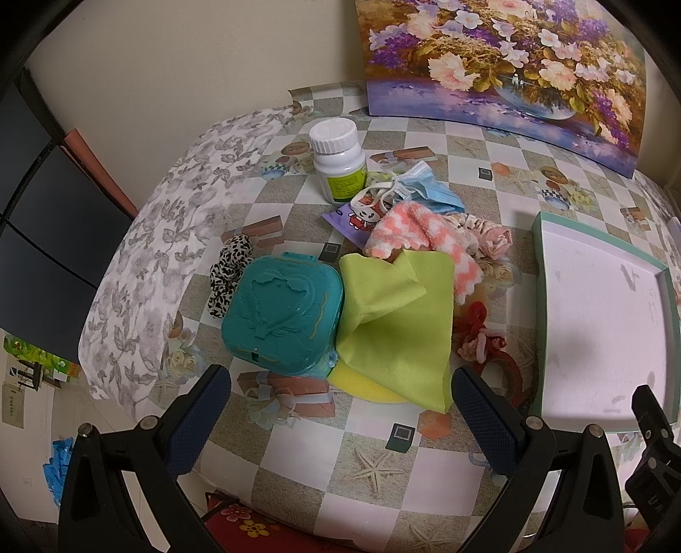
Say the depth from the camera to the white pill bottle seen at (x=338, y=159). About 24.7 centimeters.
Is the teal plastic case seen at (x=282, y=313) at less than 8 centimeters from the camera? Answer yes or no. No.
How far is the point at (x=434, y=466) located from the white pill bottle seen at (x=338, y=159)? About 30.7 centimeters.
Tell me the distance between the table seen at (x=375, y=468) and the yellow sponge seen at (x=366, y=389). About 7.8 centimeters.
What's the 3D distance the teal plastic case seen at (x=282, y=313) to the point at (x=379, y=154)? About 30.1 centimeters.
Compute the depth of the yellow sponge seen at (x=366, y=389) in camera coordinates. About 19.2 centimeters.
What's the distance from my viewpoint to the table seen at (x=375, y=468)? About 18.8 centimeters.
